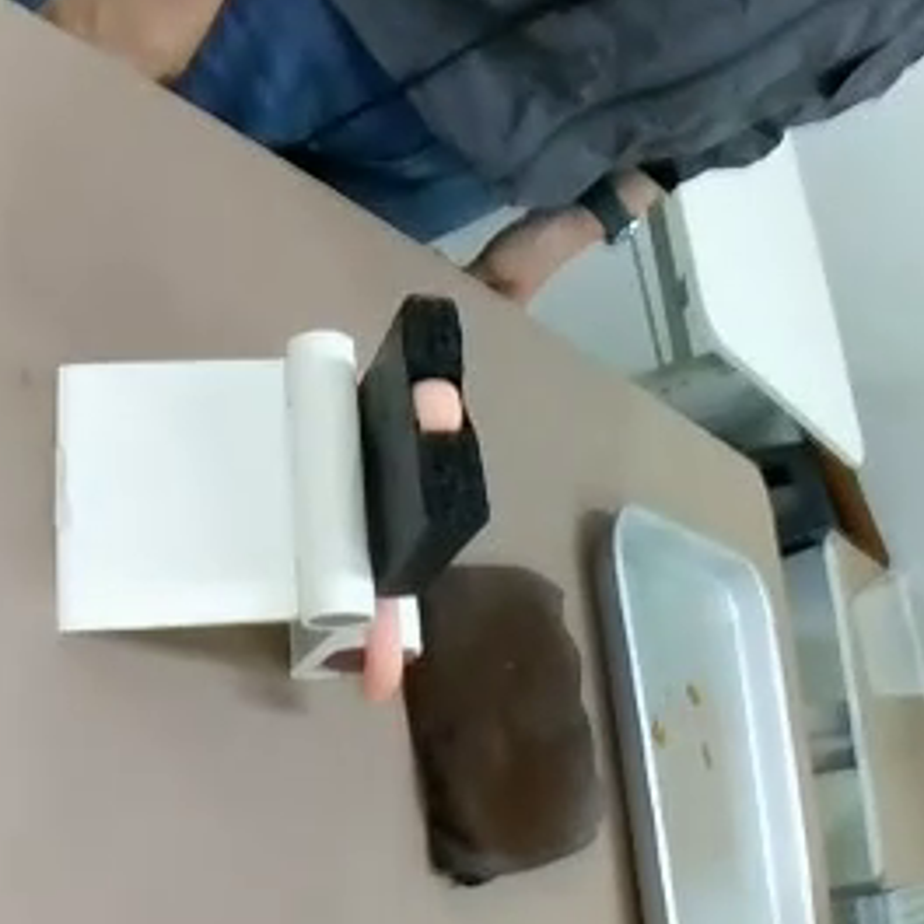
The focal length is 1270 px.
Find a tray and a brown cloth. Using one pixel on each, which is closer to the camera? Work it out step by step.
Tray: pixel (708, 750), depth ≈ 92.5 cm
Brown cloth: pixel (498, 715), depth ≈ 65.7 cm
Comparison: 65.7 < 92.5
Closer to the camera: brown cloth
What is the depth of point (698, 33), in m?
0.687
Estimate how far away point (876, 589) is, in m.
2.101
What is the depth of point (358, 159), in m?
0.815
